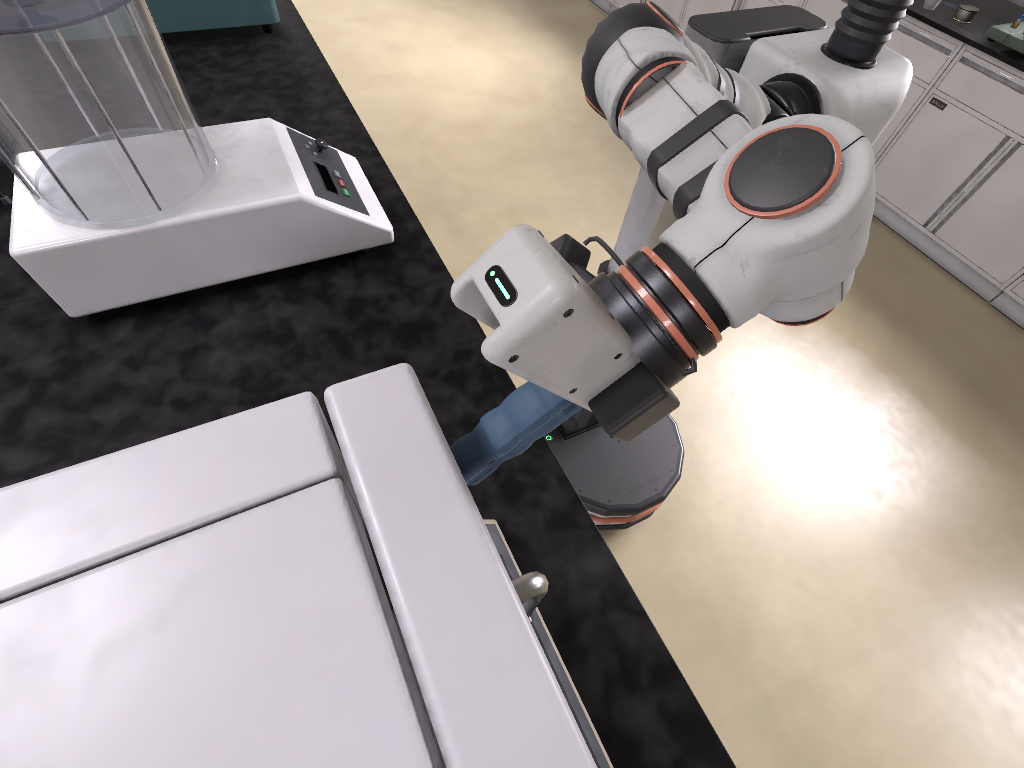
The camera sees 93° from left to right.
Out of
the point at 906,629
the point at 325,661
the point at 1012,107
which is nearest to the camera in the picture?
the point at 325,661

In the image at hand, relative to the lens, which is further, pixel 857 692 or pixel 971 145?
pixel 971 145

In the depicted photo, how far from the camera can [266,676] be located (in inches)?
6.82

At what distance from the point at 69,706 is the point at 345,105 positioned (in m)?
1.578

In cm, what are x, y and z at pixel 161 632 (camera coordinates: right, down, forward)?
(-12.7, 9.0, 17.8)

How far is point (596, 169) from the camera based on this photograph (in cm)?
285.4

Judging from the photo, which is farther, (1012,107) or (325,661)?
(1012,107)

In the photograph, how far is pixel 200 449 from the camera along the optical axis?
218 millimetres

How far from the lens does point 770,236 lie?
206 millimetres

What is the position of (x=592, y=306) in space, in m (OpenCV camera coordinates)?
(0.030, -0.029, 0.183)

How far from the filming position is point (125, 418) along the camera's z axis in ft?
2.649

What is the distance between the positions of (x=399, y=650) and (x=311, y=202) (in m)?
0.902

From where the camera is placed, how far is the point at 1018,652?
154.2 cm

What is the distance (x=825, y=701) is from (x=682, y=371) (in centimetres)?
171.1

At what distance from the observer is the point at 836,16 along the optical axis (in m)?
2.641

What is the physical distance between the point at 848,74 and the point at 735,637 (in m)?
1.483

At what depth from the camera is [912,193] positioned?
2.589m

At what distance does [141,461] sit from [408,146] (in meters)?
2.986

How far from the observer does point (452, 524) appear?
8.25 inches

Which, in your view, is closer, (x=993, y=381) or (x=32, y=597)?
(x=32, y=597)

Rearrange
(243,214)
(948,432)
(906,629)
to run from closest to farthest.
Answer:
(243,214), (906,629), (948,432)

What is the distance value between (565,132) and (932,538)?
108.12 inches

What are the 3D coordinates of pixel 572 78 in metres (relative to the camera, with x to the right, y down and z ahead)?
(0.429, -2.164, 3.472)
